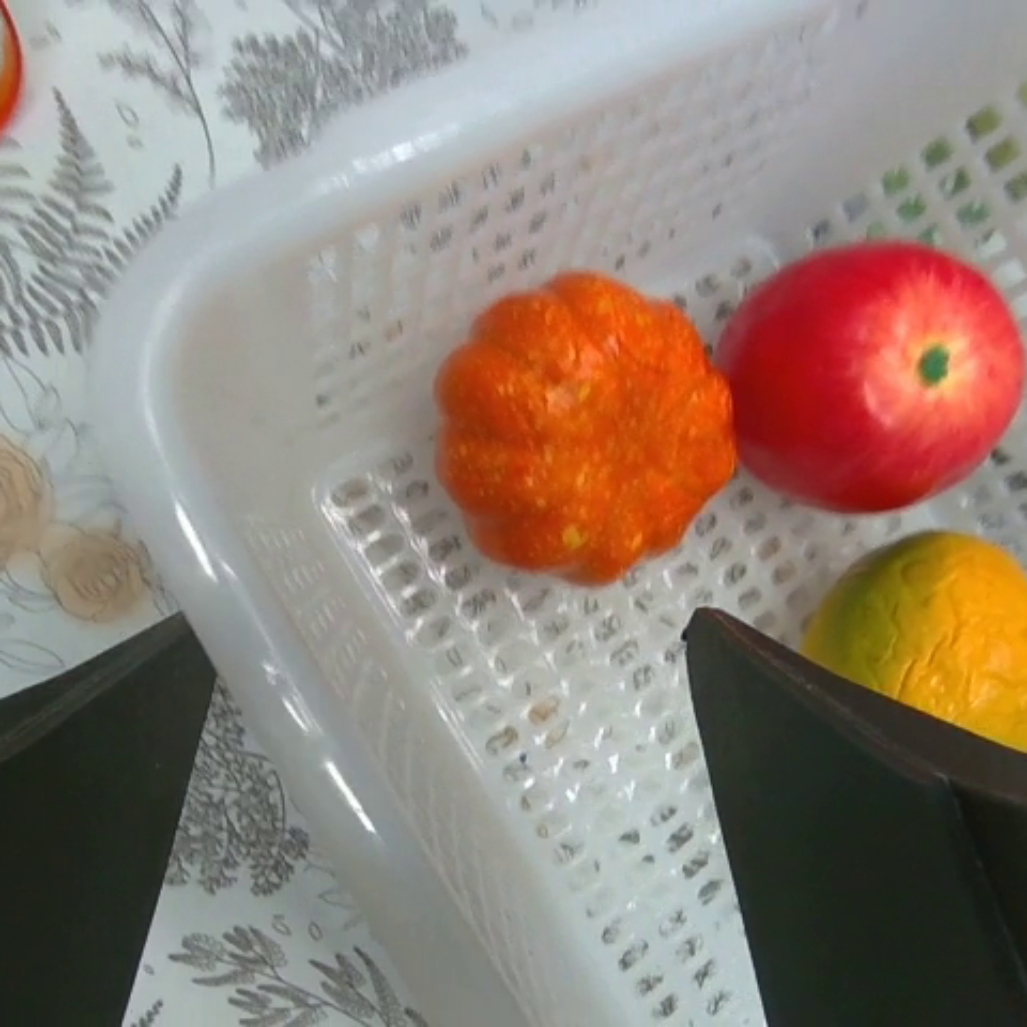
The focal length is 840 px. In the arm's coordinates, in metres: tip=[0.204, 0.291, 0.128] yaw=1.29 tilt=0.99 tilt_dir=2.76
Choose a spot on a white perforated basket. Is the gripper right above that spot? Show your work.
White perforated basket: pixel (478, 726)
Spot straight below the gripper: (395, 623)
Error right in the image ~ 0.026 m
Error up in the image ~ -0.033 m
Image right, in the arm's axes = (cos(yaw), sin(yaw)) = (cos(1.29), sin(1.29)) = (0.277, 0.961)
Image up, in the arm's axes = (-sin(yaw), cos(yaw)) = (-0.961, 0.277)
Move = error right * image right + error up * image up = 0.026 * (0.277, 0.961) + (-0.033) * (-0.961, 0.277) = (0.039, 0.016) m
Target = tip + move = (0.204, 0.291) + (0.039, 0.016) = (0.243, 0.307) m
Distance to move = sqrt(0.039**2 + 0.016**2) = 0.042 m
Lined up (within 0.02 m)? 0.042 >= 0.02, so no
